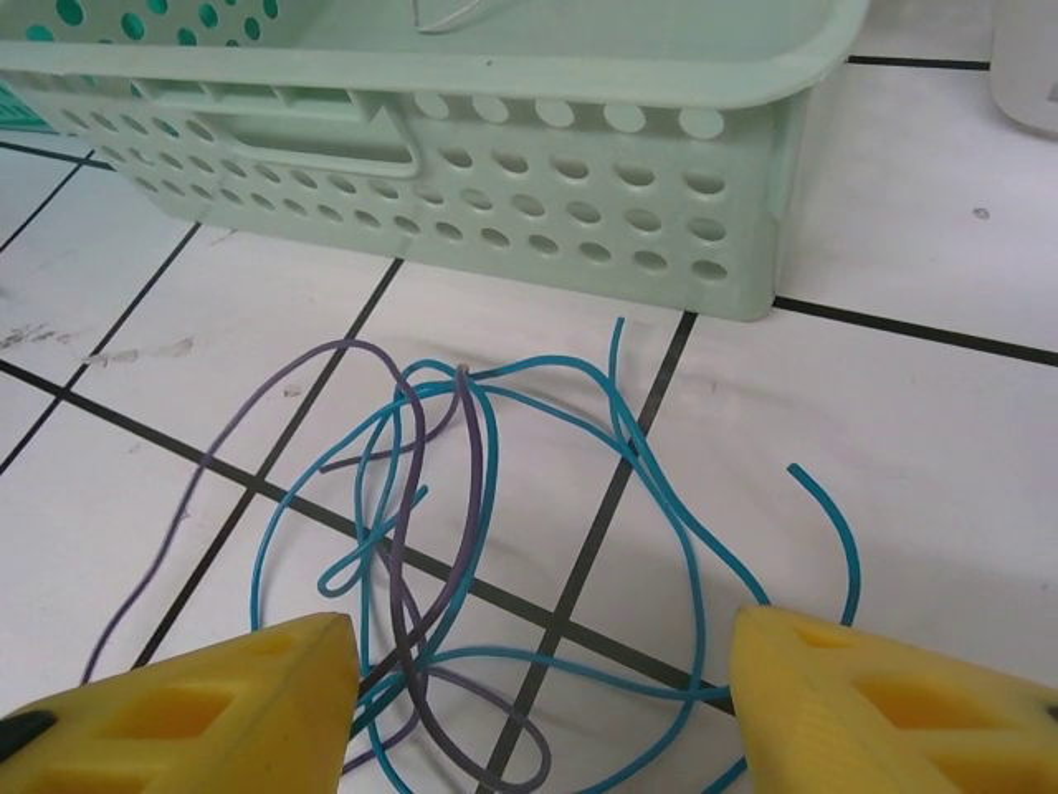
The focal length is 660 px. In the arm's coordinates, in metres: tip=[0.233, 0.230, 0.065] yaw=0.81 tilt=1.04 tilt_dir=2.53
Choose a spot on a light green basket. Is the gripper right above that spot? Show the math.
Light green basket: at (600, 148)
Where the gripper would land: (609, 699)
Error right in the picture ≈ 0.017 m
Error up in the picture ≈ 0.094 m
Picture right, in the arm's axes = (cos(yaw), sin(yaw)) = (cos(0.81), sin(0.81)) = (0.689, 0.724)
Picture up, in the arm's axes = (-sin(yaw), cos(yaw)) = (-0.724, 0.689)
Move = error right × picture right + error up × picture up = 0.017 × (0.689, 0.724) + 0.094 × (-0.724, 0.689) = (-0.056, 0.077) m
Target = tip + move = (0.233, 0.230) + (-0.056, 0.077) = (0.177, 0.307) m
Distance to move = √((-0.056)² + 0.077²) = 0.095 m
Lined up (within 0.02 m)? 0.095 ≥ 0.02, so no
